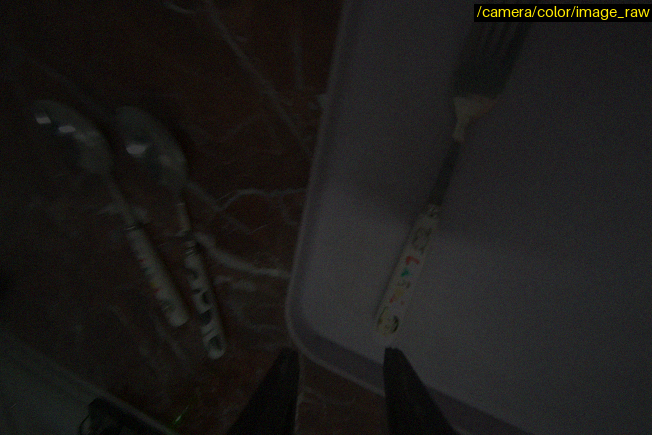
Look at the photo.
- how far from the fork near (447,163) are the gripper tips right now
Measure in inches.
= 3.9
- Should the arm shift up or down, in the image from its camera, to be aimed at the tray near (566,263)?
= up
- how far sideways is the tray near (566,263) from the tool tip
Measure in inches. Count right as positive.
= +4.4
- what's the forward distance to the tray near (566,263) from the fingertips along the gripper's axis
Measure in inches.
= 1.5
